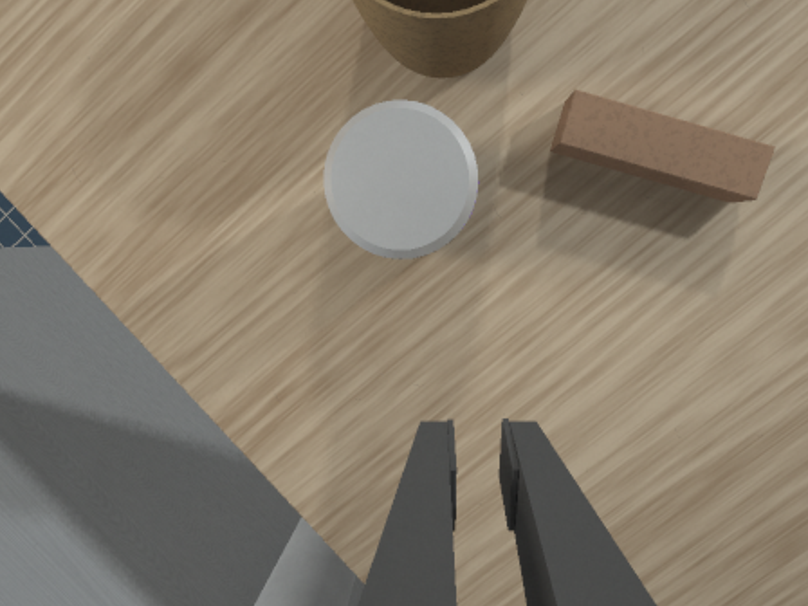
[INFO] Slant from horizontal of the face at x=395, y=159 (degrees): 0
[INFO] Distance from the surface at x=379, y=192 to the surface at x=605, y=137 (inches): 6.0
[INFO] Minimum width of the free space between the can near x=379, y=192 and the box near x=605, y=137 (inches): 2.1
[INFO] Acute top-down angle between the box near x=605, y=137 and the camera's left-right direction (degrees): 15
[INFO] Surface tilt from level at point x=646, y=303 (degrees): 0
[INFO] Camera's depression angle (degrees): 81
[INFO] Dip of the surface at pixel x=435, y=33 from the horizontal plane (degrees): 90
